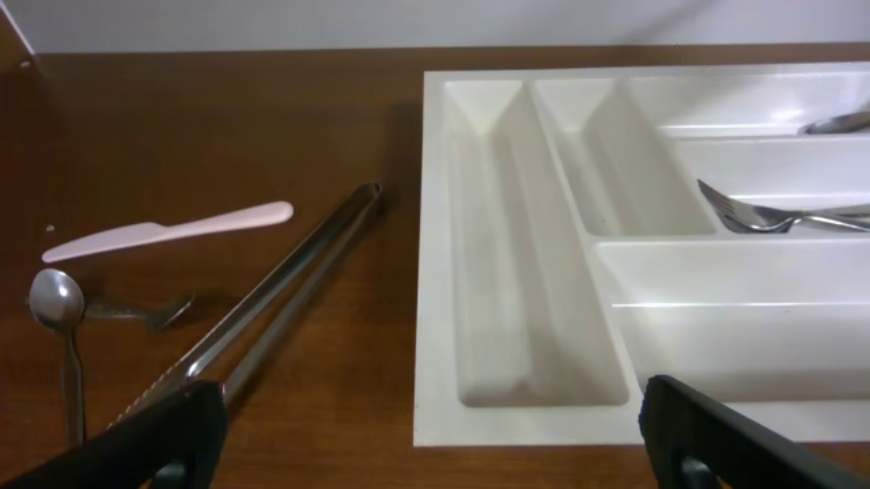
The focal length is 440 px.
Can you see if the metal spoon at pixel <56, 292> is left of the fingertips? Yes
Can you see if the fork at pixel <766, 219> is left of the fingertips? No
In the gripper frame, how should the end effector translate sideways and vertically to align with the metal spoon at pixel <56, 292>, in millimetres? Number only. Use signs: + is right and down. (-232, 71)
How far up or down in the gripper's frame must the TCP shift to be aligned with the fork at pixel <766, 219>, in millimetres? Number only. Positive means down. 53
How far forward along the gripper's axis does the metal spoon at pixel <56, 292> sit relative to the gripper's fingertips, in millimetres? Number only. 156
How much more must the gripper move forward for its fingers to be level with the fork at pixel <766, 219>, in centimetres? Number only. 22.9
